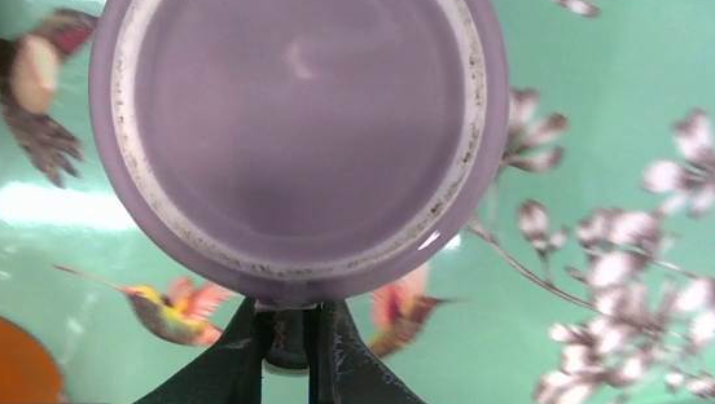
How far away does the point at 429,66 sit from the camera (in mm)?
109

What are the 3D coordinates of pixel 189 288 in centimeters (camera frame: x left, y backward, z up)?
(6.6, -21.4, -3.4)

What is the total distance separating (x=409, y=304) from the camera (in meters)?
0.241

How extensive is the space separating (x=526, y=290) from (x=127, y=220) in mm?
172

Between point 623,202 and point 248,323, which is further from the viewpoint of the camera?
point 623,202

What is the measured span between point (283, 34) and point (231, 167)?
2.7 cm

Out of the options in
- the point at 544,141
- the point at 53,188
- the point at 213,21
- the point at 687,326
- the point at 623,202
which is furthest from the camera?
the point at 687,326

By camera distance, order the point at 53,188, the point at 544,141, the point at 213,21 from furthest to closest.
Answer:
the point at 544,141, the point at 53,188, the point at 213,21

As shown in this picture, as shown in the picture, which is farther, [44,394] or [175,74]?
[44,394]

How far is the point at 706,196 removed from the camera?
10.21 inches

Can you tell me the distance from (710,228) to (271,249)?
0.240 m

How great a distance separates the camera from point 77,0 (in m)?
0.171

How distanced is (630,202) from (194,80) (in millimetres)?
210

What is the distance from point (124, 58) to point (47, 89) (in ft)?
0.313

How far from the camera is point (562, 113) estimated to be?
0.741 feet

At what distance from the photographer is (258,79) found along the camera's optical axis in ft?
0.347

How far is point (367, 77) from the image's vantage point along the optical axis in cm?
10.8

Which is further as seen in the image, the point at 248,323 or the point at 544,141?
the point at 544,141

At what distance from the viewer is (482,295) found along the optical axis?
248 millimetres

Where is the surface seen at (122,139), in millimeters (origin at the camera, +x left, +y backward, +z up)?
(45, -105, 12)

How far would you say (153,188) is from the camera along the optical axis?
10.8cm

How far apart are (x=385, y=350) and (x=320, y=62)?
169mm

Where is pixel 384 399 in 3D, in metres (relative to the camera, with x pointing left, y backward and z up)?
(-0.004, -0.082, -0.029)
